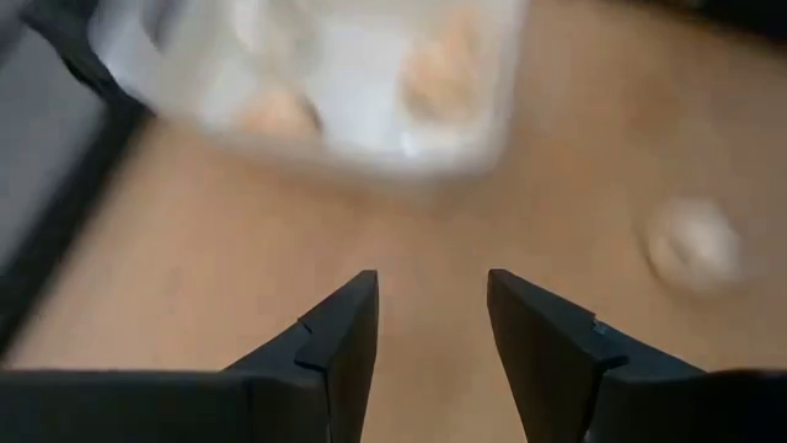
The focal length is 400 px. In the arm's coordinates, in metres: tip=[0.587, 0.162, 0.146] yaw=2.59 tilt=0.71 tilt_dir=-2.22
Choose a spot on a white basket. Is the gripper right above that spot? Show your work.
White basket: at (189, 73)
Where the gripper would land: (397, 337)
Error right in the picture ≈ -0.127 m
Error up in the picture ≈ 0.150 m
Picture right, in the arm's axes = (cos(yaw), sin(yaw)) = (cos(2.59), sin(2.59)) = (-0.852, 0.524)
Picture up, in the arm's axes = (-sin(yaw), cos(yaw)) = (-0.524, -0.852)
Move = error right · picture right + error up · picture up = -0.127 · (-0.852, 0.524) + 0.150 · (-0.524, -0.852) = (0.030, -0.194) m
New position = tip + move = (0.587, 0.162) + (0.030, -0.194) = (0.617, -0.032) m
Distance to move = √(0.030² + (-0.194)²) = 0.196 m
Lined up (within 0.02 m)? 0.196 ≥ 0.02, so no
